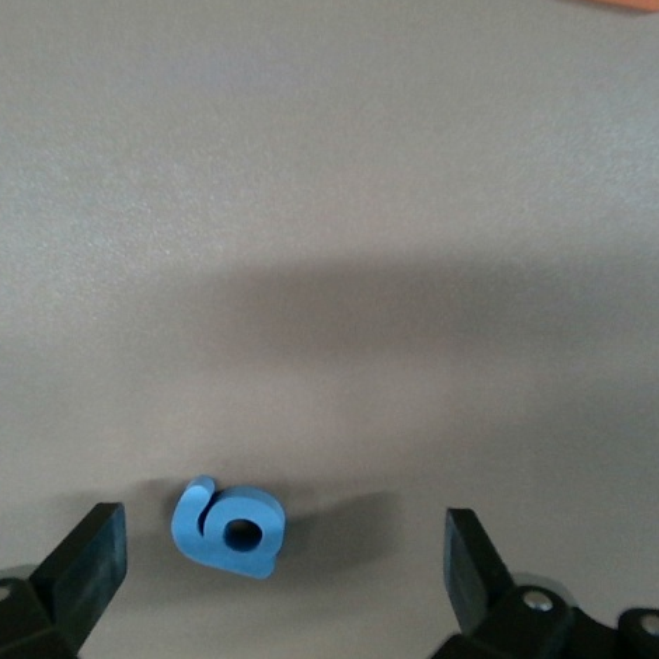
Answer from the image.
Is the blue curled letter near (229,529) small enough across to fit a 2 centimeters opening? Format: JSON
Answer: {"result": false}
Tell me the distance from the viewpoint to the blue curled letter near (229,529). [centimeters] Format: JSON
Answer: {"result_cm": 16.5}
